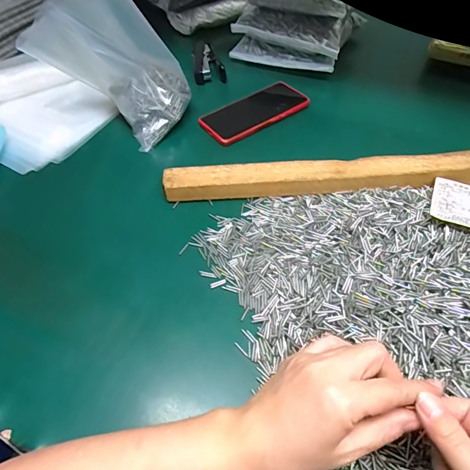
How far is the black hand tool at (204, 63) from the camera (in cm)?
68.2
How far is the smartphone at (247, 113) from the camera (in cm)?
58.4
